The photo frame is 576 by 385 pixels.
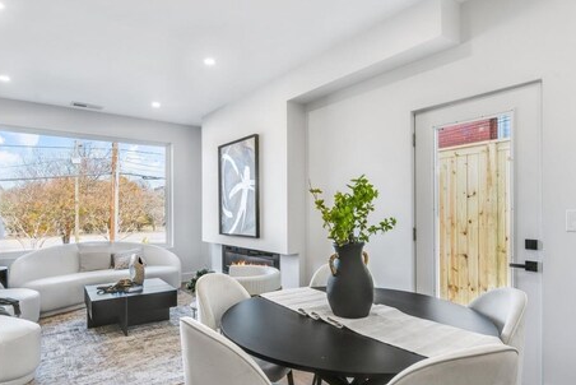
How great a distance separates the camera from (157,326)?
12.5 ft

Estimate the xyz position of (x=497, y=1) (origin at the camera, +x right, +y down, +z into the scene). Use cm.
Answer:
(141, -127, 251)

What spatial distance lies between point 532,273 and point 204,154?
461 centimetres

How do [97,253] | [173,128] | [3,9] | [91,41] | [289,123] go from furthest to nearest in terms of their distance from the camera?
1. [173,128]
2. [97,253]
3. [289,123]
4. [91,41]
5. [3,9]

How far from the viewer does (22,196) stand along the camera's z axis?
197 inches

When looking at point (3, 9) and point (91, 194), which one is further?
point (91, 194)

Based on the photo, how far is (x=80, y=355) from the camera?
10.2ft

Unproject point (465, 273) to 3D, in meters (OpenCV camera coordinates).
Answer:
(1.31, 0.60, 2.65)

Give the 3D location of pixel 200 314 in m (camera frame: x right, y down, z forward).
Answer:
(-0.45, 0.64, 1.88)

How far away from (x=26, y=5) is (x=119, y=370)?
2.80 meters

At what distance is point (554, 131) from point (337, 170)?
1.88m

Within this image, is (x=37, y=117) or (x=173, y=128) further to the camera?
(x=173, y=128)

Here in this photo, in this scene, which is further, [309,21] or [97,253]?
[97,253]

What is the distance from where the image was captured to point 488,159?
99.9 inches

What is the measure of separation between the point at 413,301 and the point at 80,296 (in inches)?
163

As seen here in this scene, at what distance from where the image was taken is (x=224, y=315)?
1.73 meters

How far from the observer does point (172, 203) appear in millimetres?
6126

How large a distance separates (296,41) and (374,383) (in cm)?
280

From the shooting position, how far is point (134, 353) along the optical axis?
3126 millimetres

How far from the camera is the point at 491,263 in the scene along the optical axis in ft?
8.19

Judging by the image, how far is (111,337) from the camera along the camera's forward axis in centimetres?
354

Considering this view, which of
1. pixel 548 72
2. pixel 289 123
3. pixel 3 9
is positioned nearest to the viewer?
pixel 548 72

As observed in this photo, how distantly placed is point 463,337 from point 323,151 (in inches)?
108
